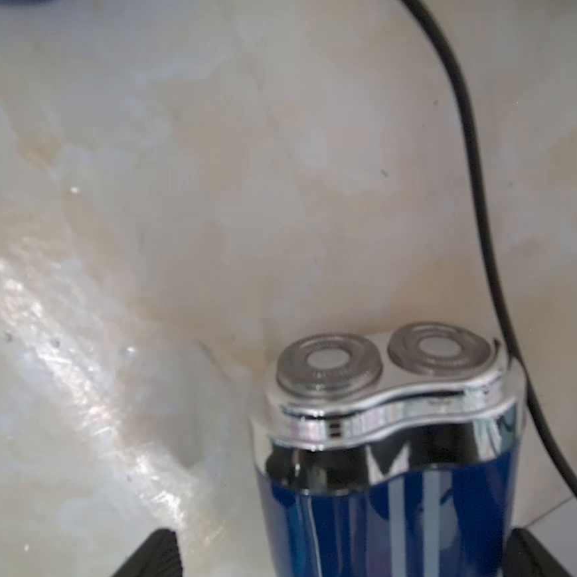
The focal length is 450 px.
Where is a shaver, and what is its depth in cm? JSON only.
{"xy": [384, 493], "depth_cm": 8.0}
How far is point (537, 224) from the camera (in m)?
0.106
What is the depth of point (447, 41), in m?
0.089
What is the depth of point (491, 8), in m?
0.089
